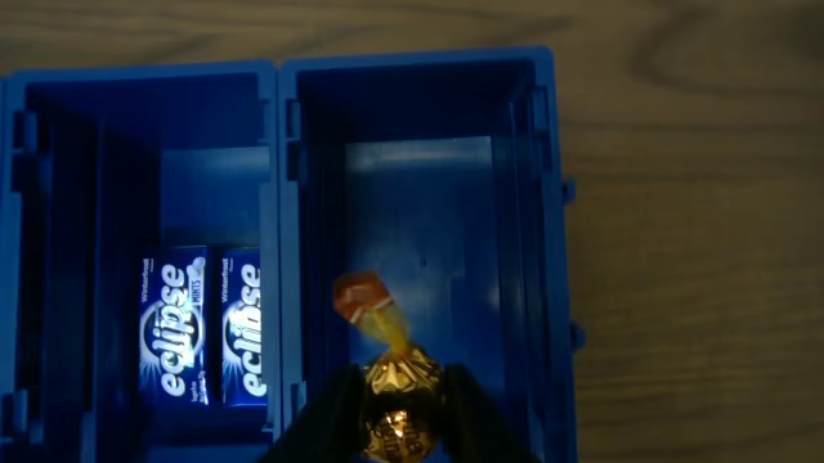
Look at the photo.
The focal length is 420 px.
My fingers vs the gold-wrapped candy near [399, 385]: how far apart, left to right? No need to be exact. Don't use digits.
left by two millimetres
If the gripper were to line up with the blue packs near [205, 327], would it shift left or right?
left
how far in front of the tool tip is the blue packs near [205, 327], along the approach
No need to be exact. Don't use digits.
seventy-seven millimetres
